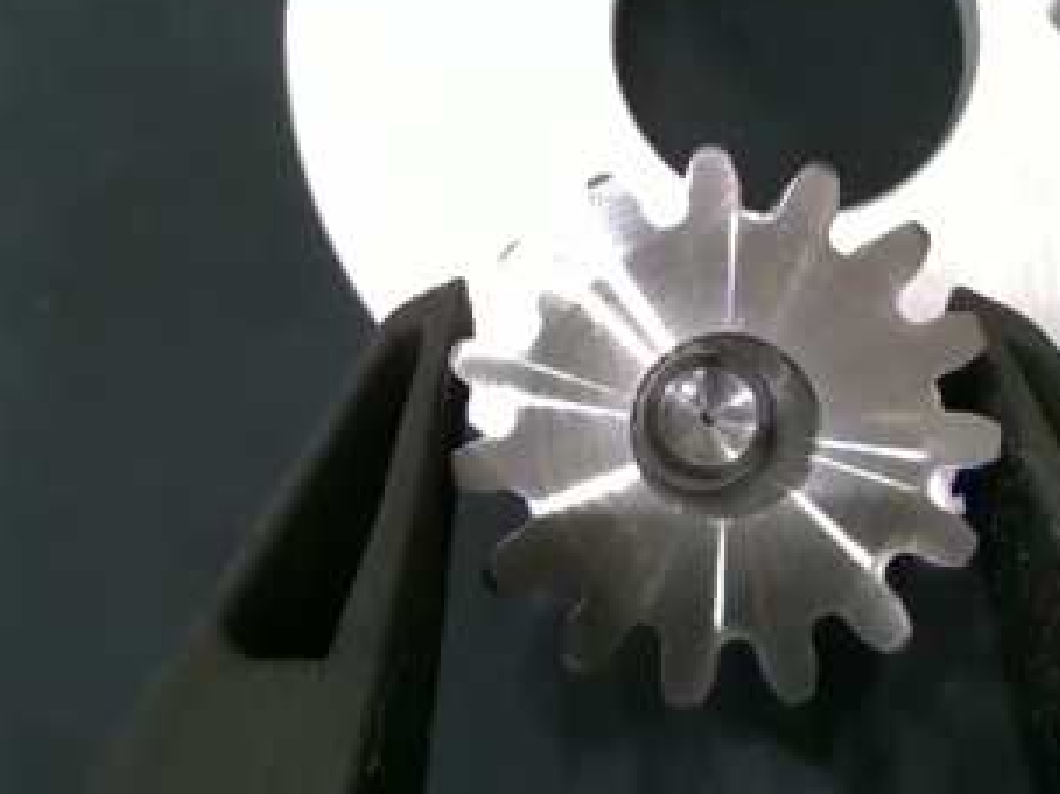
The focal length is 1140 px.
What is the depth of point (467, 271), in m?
0.160
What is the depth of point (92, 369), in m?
0.162
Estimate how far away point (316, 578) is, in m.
0.088
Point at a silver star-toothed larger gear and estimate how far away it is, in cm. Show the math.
Pixel: (729, 445)
Opposite edges: (477, 426), (991, 426)
Span in pixels = 991 - 477 = 514 px
True span ≈ 4.5 cm
Distance = focal length * true span / span in pixels = 1140 * 4.5 / 514 = 10.0 cm
